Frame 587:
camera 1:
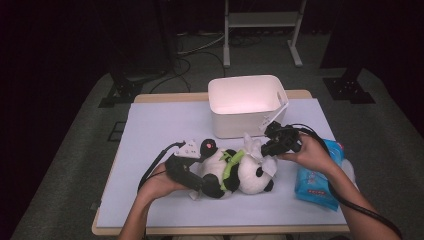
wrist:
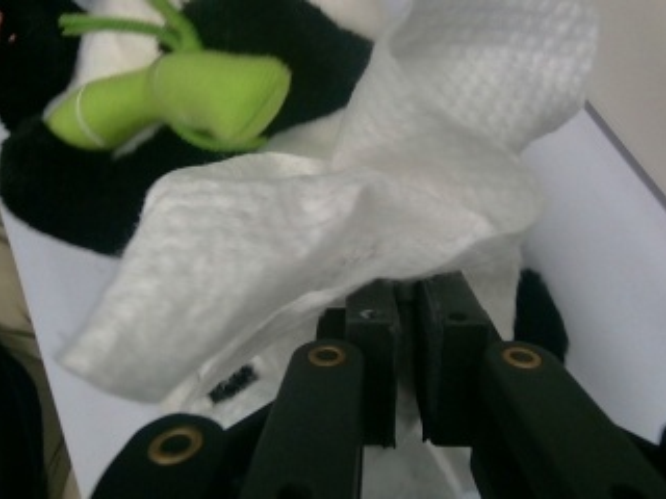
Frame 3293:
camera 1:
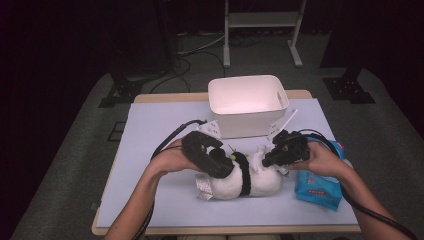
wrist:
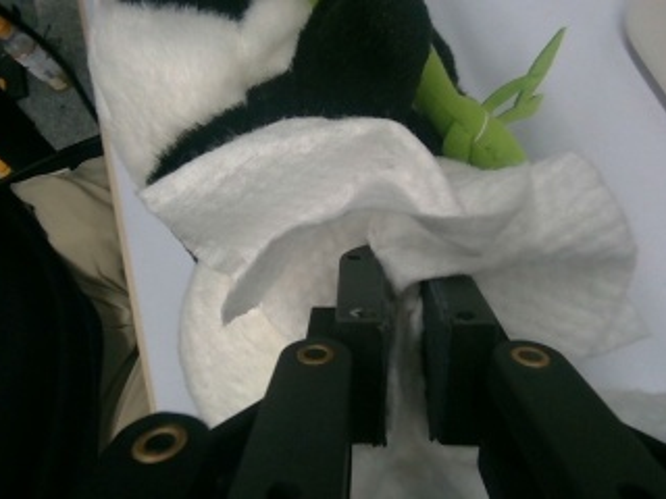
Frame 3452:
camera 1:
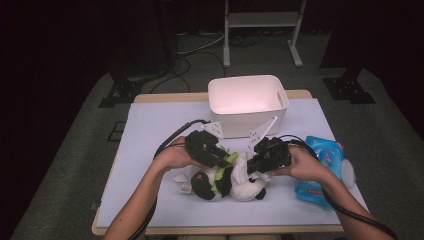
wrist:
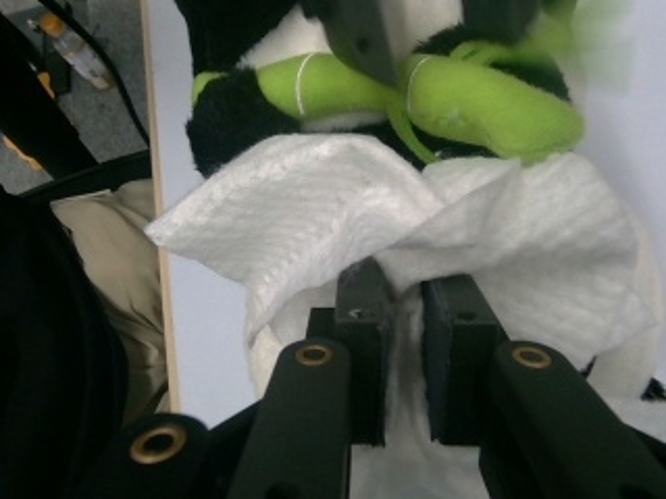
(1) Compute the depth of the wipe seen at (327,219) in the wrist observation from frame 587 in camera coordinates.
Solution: ~0.086 m
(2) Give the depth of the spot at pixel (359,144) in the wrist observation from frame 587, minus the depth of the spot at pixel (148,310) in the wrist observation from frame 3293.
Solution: -0.150 m
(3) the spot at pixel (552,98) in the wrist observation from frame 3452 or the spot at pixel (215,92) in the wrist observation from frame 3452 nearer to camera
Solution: the spot at pixel (552,98) in the wrist observation from frame 3452
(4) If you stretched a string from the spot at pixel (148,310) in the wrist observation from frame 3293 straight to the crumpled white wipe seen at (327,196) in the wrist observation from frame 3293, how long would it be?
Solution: ~0.200 m
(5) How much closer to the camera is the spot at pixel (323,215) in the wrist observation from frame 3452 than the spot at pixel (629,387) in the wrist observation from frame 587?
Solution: 0.112 m
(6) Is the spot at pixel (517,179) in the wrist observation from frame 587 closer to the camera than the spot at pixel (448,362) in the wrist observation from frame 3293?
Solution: no
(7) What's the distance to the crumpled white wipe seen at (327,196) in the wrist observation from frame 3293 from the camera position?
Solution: ~0.077 m
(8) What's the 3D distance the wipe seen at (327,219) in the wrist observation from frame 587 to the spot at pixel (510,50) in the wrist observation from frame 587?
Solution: ~0.051 m
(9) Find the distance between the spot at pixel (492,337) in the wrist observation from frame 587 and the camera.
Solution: ~0.074 m
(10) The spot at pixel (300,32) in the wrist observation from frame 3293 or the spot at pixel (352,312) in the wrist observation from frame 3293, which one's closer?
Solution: the spot at pixel (352,312) in the wrist observation from frame 3293
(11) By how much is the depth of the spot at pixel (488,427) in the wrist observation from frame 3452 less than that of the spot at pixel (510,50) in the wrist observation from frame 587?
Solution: 0.022 m
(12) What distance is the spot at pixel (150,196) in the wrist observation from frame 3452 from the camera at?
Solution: ~0.395 m
